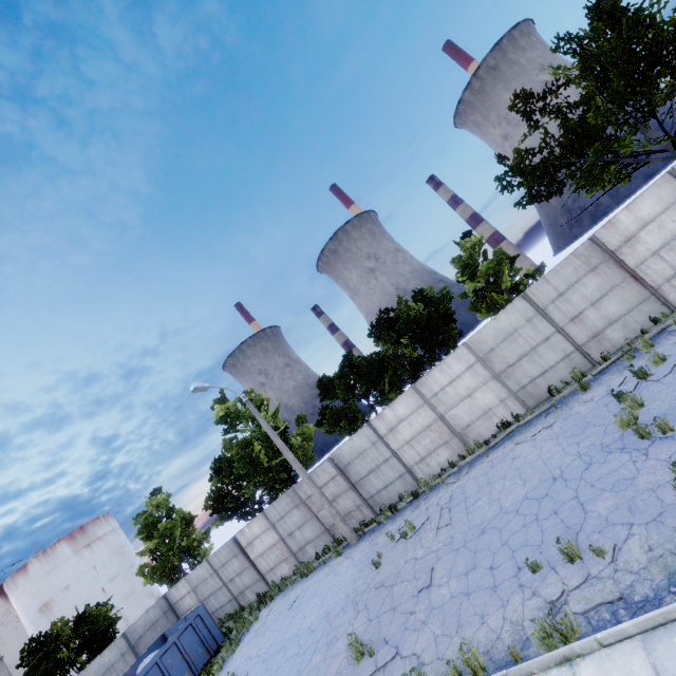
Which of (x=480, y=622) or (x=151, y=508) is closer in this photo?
(x=480, y=622)

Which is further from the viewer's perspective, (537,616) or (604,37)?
(604,37)

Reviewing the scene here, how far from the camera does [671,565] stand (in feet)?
16.2

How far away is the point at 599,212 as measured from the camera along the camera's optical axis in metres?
69.4

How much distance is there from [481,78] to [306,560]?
10024cm

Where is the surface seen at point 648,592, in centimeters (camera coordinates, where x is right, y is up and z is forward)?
(446, -366, 487)

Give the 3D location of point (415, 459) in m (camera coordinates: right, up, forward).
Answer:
(3.57, -5.62, 15.56)

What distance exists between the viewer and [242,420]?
21.7 m

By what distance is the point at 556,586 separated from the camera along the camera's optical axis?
237 inches

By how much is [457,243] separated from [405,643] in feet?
57.9

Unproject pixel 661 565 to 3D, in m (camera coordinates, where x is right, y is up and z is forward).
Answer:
(4.82, -3.39, 5.03)

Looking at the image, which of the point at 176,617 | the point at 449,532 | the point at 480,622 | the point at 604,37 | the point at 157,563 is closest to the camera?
the point at 480,622

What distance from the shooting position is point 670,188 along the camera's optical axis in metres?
11.3

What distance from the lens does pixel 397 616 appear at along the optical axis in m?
8.73

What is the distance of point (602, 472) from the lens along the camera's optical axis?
7.61 m

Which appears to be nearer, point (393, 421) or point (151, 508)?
point (393, 421)

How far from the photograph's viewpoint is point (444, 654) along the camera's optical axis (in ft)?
21.7

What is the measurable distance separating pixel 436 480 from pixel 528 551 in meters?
7.34

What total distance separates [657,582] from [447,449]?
10185mm

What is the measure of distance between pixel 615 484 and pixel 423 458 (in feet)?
29.4

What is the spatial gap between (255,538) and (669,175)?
24724mm

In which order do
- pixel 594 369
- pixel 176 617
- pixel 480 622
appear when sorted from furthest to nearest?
pixel 176 617 > pixel 594 369 > pixel 480 622

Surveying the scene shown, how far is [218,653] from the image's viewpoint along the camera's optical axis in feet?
55.9
